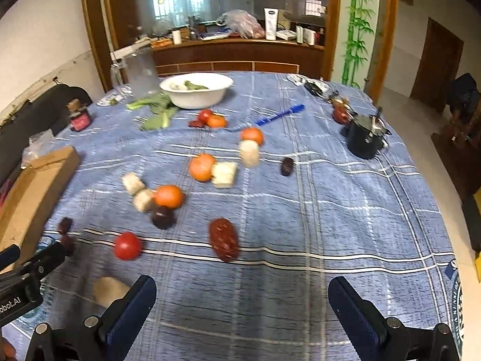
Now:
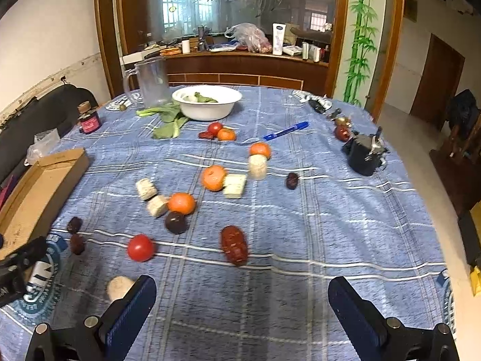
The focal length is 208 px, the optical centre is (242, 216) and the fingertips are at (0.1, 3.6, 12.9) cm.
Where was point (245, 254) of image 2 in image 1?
[236, 247]
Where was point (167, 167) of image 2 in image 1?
[156, 159]
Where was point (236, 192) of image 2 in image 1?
[226, 181]
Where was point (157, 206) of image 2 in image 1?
[143, 201]
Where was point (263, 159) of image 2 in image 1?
[254, 145]
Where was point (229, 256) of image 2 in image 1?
[218, 251]
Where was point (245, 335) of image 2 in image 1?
[237, 337]
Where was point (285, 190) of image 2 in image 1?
[280, 177]
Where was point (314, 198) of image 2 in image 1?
[311, 184]
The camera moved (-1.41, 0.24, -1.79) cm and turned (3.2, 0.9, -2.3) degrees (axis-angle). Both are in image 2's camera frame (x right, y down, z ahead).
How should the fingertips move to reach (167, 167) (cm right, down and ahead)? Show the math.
Match in image 1: (156, 159)
Lens distortion: too large to triangulate
Depth by eye ≈ 30.1 cm
Right of the camera ≈ -11.5 cm
Down from the camera ≈ -7.6 cm
Offset = (right, down, depth) - fingertips = (-11.5, -7.6, 30.1) - (0.1, 3.6, 12.9) = (-11.6, -11.2, 17.2) cm
Between the fingers? no
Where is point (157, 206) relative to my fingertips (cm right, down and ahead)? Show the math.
Match in image 1: (143, 201)
Lens distortion: too large to triangulate
Depth by eye ≈ 23.6 cm
Right of the camera ≈ -10.3 cm
Down from the camera ≈ -1.2 cm
Offset = (right, down, depth) - fingertips = (-10.3, -1.2, 23.6) - (0.1, 3.6, 12.9) = (-10.4, -4.8, 10.7) cm
Between the fingers? no
